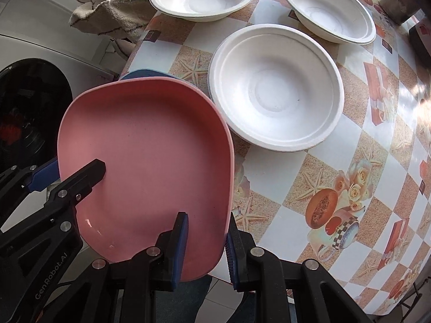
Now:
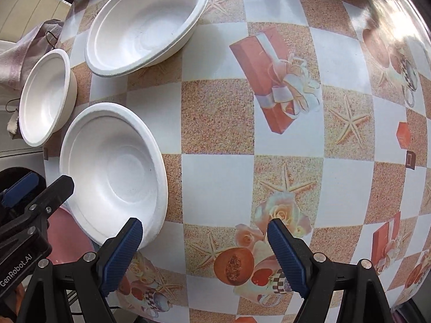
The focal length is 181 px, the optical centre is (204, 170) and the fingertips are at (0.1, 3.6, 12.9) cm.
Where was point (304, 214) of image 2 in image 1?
[372, 182]
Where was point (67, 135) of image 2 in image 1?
[246, 29]
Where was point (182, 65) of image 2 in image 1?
[338, 52]
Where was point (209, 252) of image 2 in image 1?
[313, 186]
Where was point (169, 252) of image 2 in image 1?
[281, 175]
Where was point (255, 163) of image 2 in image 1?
[361, 134]
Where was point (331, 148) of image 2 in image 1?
[392, 149]
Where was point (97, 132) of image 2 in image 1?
[274, 45]
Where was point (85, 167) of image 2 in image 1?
[238, 63]
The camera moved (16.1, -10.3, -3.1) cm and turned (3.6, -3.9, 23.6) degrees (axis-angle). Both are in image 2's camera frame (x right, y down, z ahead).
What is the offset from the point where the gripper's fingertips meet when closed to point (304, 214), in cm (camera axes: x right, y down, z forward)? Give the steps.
Same point in image 1: (372, 182)
Lens distortion: too large to triangulate
Estimated depth ≈ 15.0 cm
Right of the camera ≈ 9.5 cm
Down from the camera ≈ 4.1 cm
From the fingertips = (right, down, depth) - fingertips = (9.5, 4.1, 15.0) - (0.1, 3.6, 12.9) = (9.4, 0.5, 2.1) cm
Between the fingers? no
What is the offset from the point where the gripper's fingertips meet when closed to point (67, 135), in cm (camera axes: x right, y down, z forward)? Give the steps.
Same point in image 1: (246, 29)
Lens distortion: too large to triangulate
Estimated depth ≈ 15.0 cm
Right of the camera ≈ -14.7 cm
Down from the camera ≈ -3.8 cm
From the fingertips = (right, down, depth) - fingertips = (-14.7, -3.8, 15.0) - (0.1, 3.6, 12.9) = (-14.8, -7.4, 2.1) cm
Between the fingers? no
